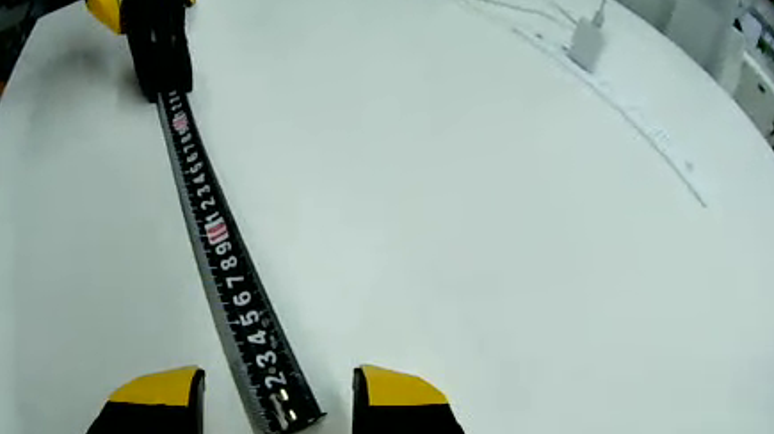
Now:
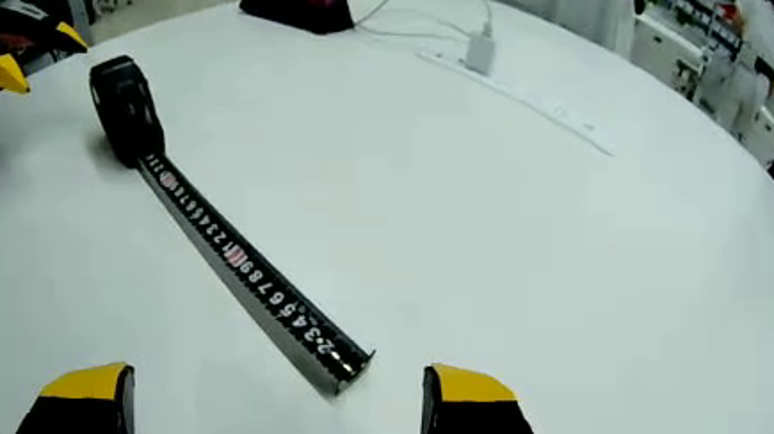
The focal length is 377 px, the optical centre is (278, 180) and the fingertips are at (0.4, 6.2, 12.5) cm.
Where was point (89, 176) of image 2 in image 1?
[109, 107]
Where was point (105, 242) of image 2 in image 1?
[96, 183]
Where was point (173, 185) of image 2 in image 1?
[183, 130]
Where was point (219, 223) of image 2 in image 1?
[212, 185]
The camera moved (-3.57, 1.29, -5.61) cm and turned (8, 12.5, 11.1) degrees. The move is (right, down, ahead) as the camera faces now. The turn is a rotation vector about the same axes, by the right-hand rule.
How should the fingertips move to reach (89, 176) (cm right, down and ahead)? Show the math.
In image 1: (109, 107)
Lens distortion: large, but it has little effect on this depth
With the camera's turn undone = (109, 107) rotated by (-8, -12.5, -11.1) degrees = (-7, 201)
Disparity in x = -7 − 89 = -96 px
Pixels from centre = -7 − 278 = -285 px
Depth = (focal length × move right − pixels from centre × move ahead) / disparity = (377 × (-3.57) − (-285) × (-5.61)) / (-96) = (-1345.89 − 1598.85) / (-96) = -2944.74 / (-96) = 30.7 cm
Right of the camera ≈ -16.9 cm
Down from the camera ≈ -0.3 cm
From the fingertips = (right, down, depth) − fingertips = (-16.9, -0.3, 30.7) − (0.4, 6.2, 12.5) = (-17.3, -6.5, 18.2) cm
Between the fingers? no
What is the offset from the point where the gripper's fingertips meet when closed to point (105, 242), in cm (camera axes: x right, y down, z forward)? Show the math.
In image 1: (96, 183)
Lens distortion: large, but it has little effect on this depth
With the camera's turn undone = (96, 183) rotated by (-8, -12.5, -11.1) degrees = (-13, 290)
Disparity in x = -13 − 105 = -118 px
Pixels from centre = -13 − 278 = -291 px
Depth = (focal length × move right − pixels from centre × move ahead) / disparity = (377 × (-3.57) − (-291) × (-5.61)) / (-118) = (-1345.89 − 1632.51) / (-118) = -2978.4 / (-118) = 25.2 cm
Right of the camera ≈ -12.6 cm
Down from the camera ≈ 4.6 cm
From the fingertips = (right, down, depth) − fingertips = (-12.6, 4.6, 25.2) − (0.4, 6.2, 12.5) = (-13.0, -1.6, 12.7) cm
Between the fingers? no
